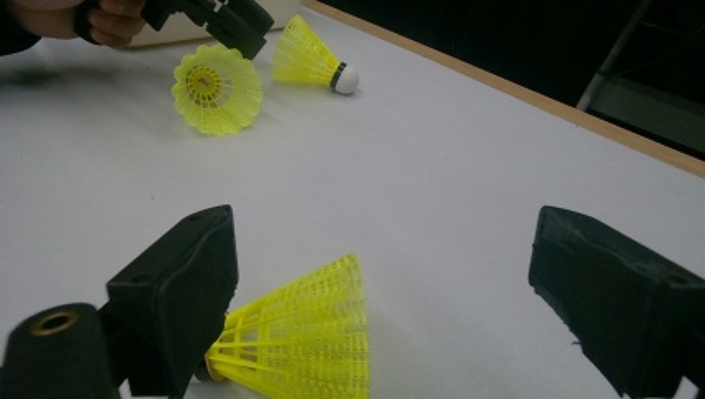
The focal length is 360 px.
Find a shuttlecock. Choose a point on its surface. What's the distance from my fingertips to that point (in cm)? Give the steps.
Where the fingertips would meet: pixel (380, 227), depth ≈ 11.2 cm
Shuttlecock: pixel (216, 90), depth ≈ 27.7 cm
Forward = object depth − fingertip depth = 27.7 − 11.2 = 16.5 cm
Right of the fingertips ≈ -11.2 cm
Down from the fingertips ≈ -9.3 cm
Total distance = √(forward² + right² + down²) = √(16.5² + (-11.2)² + (-9.3)²) = 22.0 cm
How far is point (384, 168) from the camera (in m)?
0.274
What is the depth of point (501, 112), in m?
0.373
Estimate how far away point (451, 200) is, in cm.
25.7
